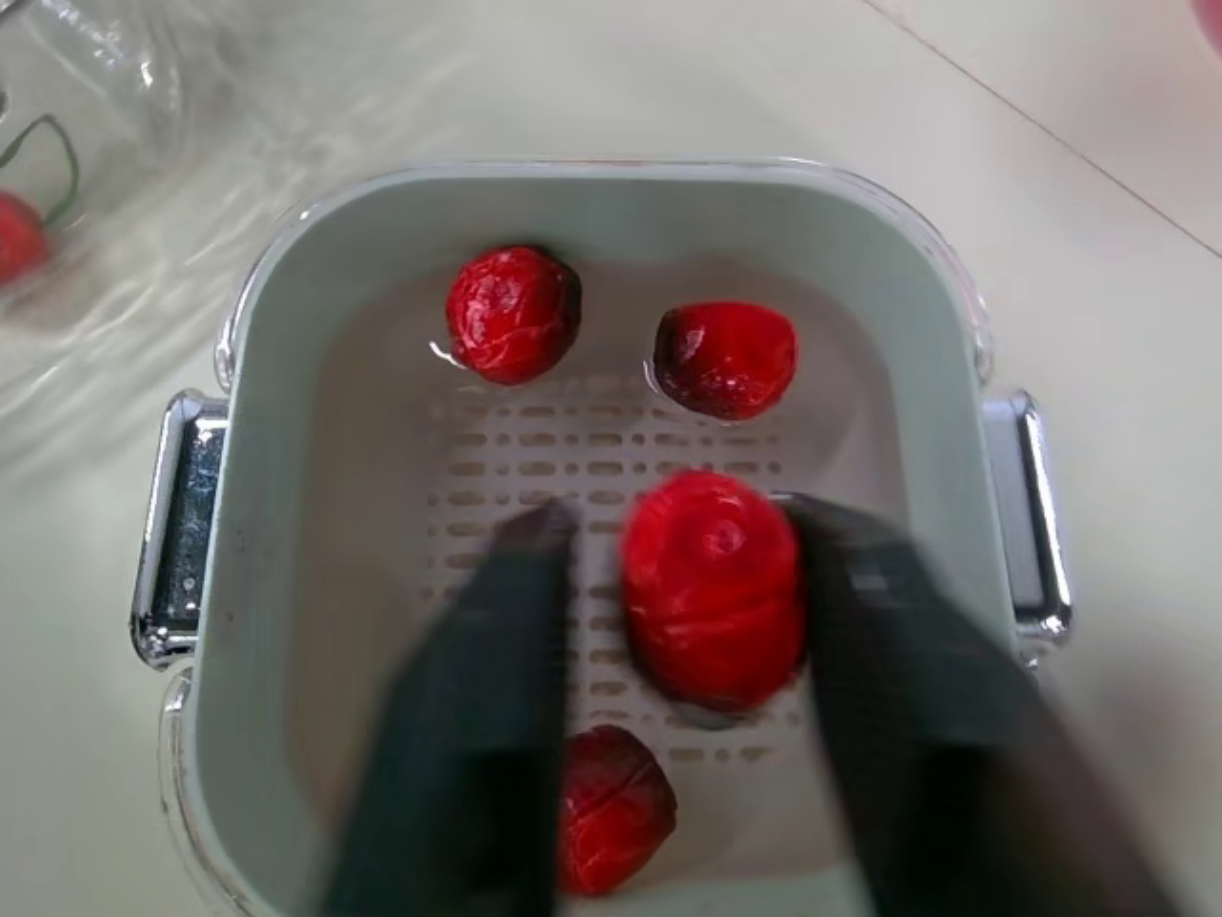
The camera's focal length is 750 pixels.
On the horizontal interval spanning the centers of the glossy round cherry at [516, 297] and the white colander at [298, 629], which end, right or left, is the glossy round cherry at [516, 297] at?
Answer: right
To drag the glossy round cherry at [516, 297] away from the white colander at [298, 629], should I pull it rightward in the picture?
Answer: yes
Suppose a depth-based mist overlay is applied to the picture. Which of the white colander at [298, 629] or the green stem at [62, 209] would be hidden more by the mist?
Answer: the green stem
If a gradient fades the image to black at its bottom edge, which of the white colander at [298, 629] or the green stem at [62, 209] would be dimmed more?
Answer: the white colander
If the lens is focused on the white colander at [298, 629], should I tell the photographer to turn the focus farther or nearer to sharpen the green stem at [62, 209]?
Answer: farther
